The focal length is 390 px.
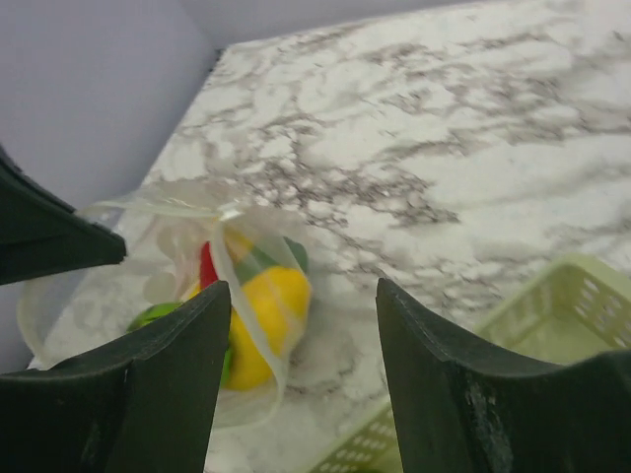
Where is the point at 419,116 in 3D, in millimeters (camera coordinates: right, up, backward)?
(122, 147, -466)

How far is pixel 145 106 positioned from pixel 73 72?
128 mm

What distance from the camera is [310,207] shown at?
476 millimetres

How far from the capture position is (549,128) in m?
0.383

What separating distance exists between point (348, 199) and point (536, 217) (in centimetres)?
19.6

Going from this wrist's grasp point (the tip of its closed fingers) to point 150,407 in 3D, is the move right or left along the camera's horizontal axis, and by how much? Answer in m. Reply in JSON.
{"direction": "left", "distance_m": 0.027}

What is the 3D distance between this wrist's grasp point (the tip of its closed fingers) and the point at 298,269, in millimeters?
181

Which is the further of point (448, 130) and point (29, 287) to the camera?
point (448, 130)

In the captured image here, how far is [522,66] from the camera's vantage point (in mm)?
433

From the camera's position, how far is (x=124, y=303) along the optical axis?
1.800ft

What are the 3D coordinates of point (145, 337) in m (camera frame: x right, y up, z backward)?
(-0.041, -0.023, -0.091)

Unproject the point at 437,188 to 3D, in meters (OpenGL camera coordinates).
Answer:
(0.126, 0.053, -0.408)

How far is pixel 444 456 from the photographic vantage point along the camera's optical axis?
0.072 meters

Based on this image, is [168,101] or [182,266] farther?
[168,101]

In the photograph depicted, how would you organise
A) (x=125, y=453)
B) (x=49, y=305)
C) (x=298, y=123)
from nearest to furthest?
(x=125, y=453) → (x=298, y=123) → (x=49, y=305)

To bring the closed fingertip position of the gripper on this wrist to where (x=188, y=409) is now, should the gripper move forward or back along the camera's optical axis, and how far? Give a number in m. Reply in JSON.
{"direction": "back", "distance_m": 0.052}

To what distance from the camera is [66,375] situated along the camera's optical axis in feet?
0.201

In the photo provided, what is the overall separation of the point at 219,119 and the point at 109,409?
0.660 metres

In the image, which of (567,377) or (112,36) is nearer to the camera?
(567,377)

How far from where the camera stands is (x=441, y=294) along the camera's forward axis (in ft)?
1.161

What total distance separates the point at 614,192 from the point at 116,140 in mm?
725

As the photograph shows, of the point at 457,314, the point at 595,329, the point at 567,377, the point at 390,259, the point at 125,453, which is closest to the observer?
the point at 567,377

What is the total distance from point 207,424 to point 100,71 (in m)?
0.716

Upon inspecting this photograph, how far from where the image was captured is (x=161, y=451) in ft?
0.265

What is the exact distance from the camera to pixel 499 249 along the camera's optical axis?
1.146 feet

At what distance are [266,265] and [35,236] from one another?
162mm

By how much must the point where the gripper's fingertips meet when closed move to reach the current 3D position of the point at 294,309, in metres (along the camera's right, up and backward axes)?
(-0.013, -0.037, -0.159)
